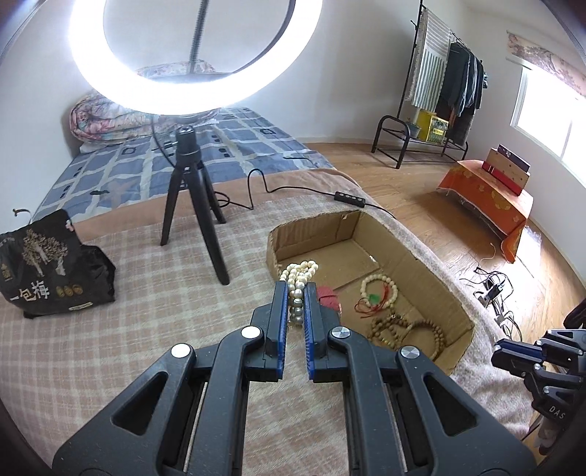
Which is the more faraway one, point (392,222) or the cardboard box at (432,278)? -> Point (392,222) is the farther one.
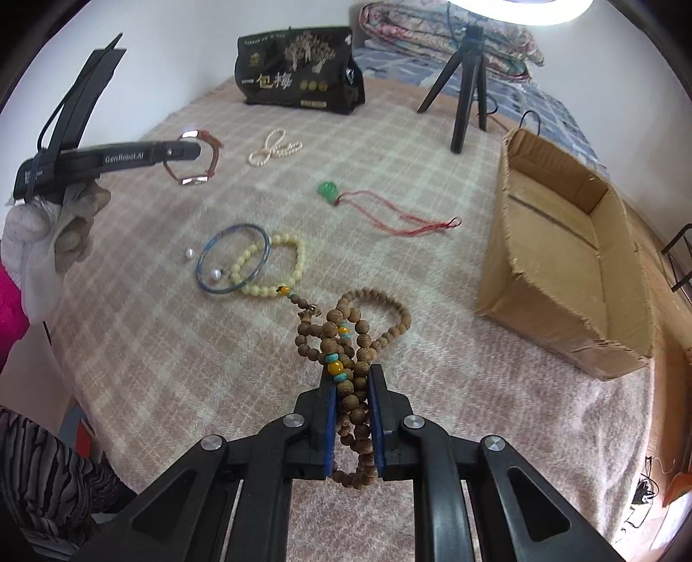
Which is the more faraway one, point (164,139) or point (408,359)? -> Point (164,139) is the farther one.
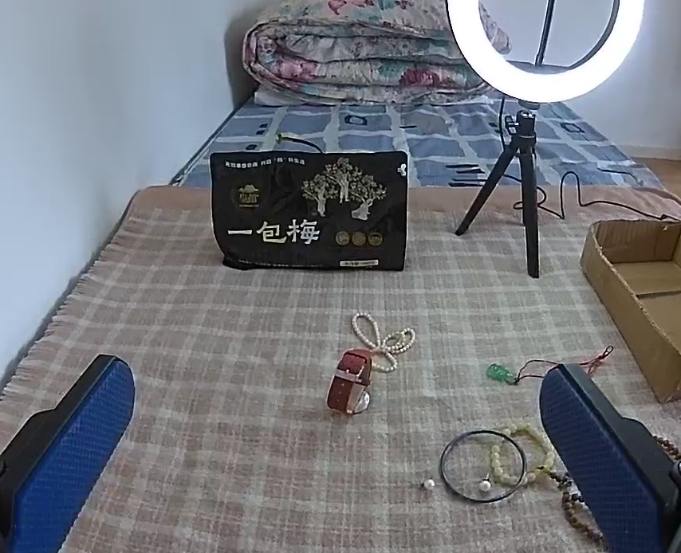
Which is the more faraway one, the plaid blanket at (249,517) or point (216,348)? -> Point (216,348) is the farther one.
